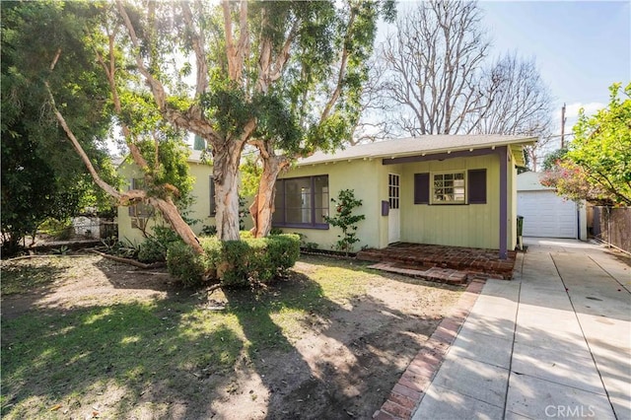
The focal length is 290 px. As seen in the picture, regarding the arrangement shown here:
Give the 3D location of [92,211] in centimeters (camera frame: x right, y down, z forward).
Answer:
(-888, 6, 1144)

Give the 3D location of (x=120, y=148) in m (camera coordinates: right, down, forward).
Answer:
(-4.50, -1.42, 6.64)

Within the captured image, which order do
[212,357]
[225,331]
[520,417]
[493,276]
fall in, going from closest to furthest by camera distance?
[520,417], [212,357], [225,331], [493,276]

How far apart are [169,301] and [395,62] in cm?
1976

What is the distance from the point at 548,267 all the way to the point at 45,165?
12.0 metres

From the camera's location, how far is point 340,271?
690 centimetres

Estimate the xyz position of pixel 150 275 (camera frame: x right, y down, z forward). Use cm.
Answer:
(-388, 154, 676)

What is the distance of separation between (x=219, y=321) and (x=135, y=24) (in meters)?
5.89

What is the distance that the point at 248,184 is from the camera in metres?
8.79

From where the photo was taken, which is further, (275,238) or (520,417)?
(275,238)

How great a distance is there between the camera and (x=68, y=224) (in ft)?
34.6

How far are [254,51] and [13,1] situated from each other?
411 cm

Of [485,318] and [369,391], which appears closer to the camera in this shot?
[369,391]

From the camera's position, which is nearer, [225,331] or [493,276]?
[225,331]

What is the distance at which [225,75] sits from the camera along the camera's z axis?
598 cm

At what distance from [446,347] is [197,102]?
204 inches

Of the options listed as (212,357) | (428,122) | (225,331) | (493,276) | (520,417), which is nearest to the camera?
(520,417)

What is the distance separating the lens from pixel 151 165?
5.96 meters

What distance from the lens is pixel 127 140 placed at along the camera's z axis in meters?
5.61

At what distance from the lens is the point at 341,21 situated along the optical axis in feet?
20.7

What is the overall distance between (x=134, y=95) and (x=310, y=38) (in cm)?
409

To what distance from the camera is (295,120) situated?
5.44m

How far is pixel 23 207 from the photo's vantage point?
6.88 m
